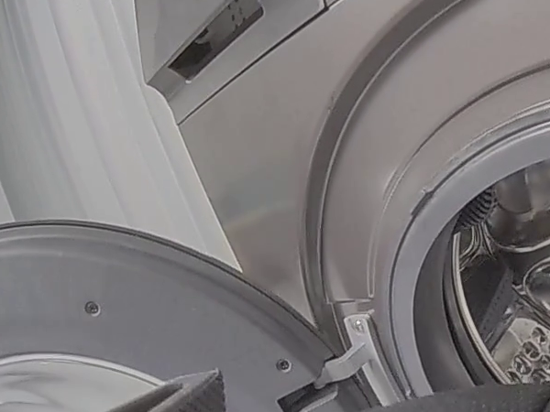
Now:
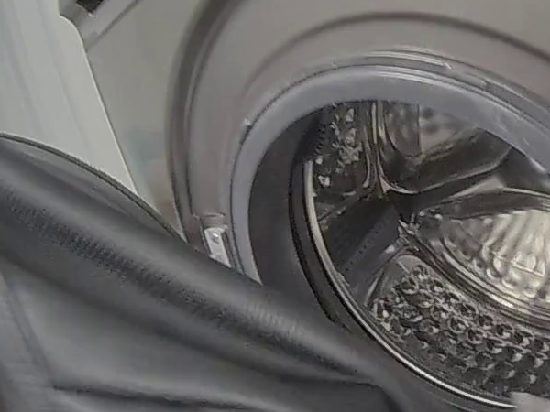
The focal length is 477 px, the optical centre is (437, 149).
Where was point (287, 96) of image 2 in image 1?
[490, 152]
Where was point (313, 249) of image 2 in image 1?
[464, 327]
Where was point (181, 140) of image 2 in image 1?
[315, 215]
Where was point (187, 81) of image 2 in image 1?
[330, 145]
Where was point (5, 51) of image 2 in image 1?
[47, 136]
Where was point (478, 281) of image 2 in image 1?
out of view
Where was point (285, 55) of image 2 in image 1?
[478, 103]
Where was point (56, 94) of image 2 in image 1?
[103, 177]
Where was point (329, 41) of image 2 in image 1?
[545, 82]
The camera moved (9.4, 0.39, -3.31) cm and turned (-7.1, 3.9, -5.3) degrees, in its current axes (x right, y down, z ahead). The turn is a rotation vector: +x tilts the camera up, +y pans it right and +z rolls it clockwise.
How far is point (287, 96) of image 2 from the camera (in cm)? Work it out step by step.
In image 1: (490, 152)
Lens distortion: small
Corrected for the turn = (490, 152) rotated by (7.1, -3.9, 5.3) degrees = (460, 96)
Parallax in x = 460 − 287 = 173 px
Pixels from centre = 460 − 437 = 23 px
Depth = (focal length × move right − pixels from centre × move ahead) ÷ parallax = (477 × 9.4 − 23 × (-3.31)) ÷ 173 = (4483.8 − (-76.13)) ÷ 173 = 4559.93 ÷ 173 = 26.4 cm
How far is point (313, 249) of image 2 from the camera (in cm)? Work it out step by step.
In image 1: (464, 327)
Lens distortion: too large to triangulate
Estimated depth ≈ 41.5 cm
